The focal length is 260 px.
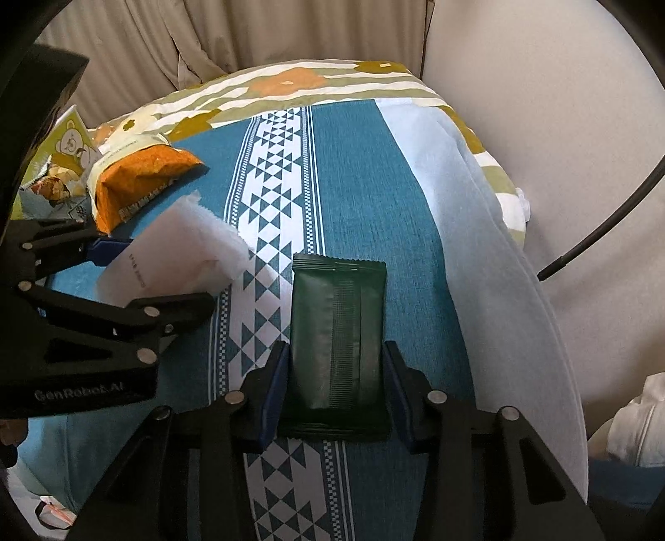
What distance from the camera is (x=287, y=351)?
4.40 inches

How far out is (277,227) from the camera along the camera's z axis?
0.16 m

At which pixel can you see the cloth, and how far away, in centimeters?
[366, 187], 17.3 centimeters

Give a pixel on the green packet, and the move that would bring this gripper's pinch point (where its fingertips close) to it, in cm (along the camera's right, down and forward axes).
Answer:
(337, 333), offset (0.1, -1.3, -1.0)

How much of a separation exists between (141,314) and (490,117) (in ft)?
3.03

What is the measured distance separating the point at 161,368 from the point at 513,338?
17.6cm

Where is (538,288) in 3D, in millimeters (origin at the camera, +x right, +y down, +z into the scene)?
(75, 2, 71)

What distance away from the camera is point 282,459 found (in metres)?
0.10

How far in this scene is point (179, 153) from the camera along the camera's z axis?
0.575 ft

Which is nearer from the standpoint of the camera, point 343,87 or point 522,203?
point 522,203

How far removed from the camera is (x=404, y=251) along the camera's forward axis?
147 mm

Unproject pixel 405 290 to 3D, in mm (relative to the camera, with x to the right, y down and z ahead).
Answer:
(39, 4, 135)

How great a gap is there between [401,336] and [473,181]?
0.09 meters

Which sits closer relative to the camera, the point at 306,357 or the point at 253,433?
the point at 253,433

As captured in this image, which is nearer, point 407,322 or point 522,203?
point 407,322

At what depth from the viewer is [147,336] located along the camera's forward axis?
74 mm

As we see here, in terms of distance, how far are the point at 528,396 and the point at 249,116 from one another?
30.87 inches

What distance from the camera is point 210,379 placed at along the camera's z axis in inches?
4.66

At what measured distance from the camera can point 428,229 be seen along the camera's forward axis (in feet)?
0.50
